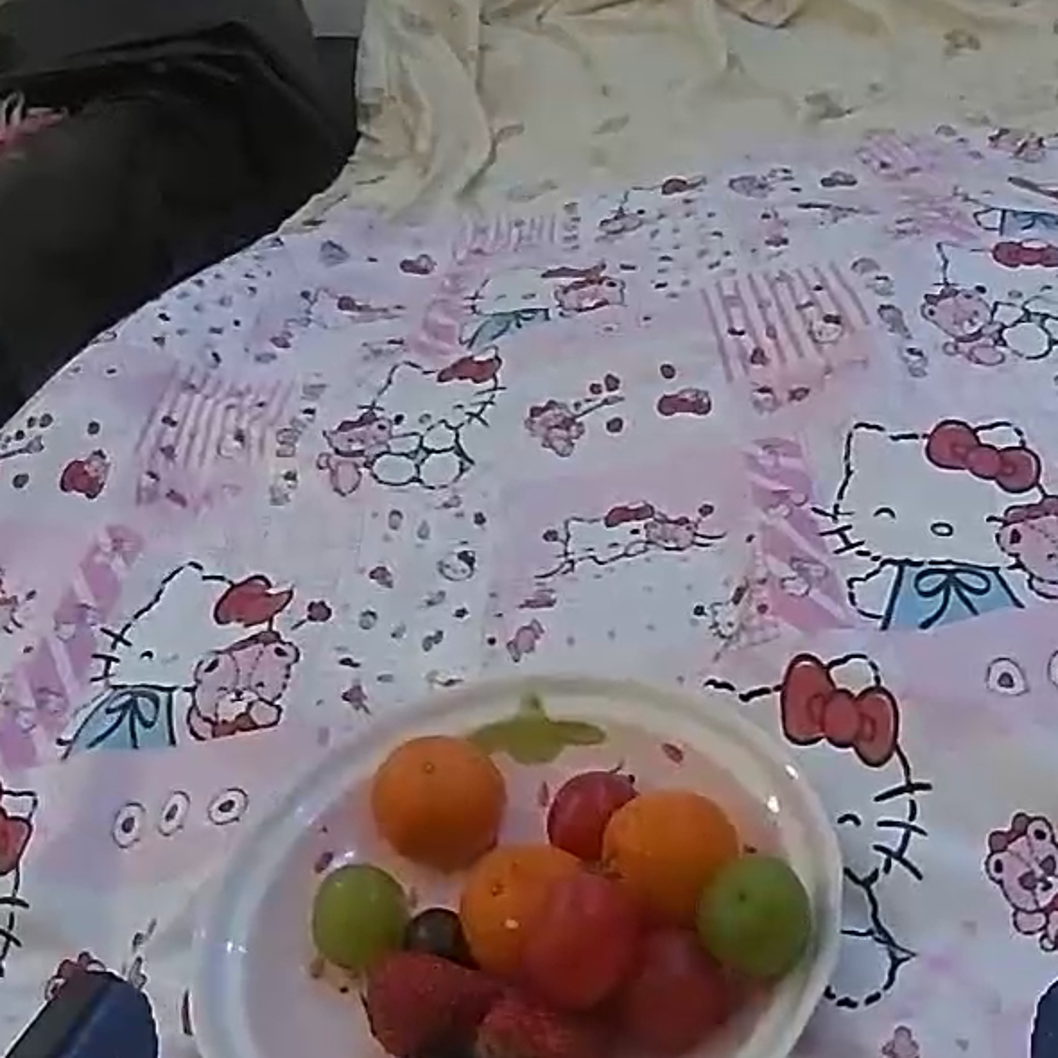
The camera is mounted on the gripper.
If this photo were cropped to just its right half, would most of the green lime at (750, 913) survive the crop?
Yes
When adding a border on one side to centre the green lime, which side gets the border, right or left?
Right
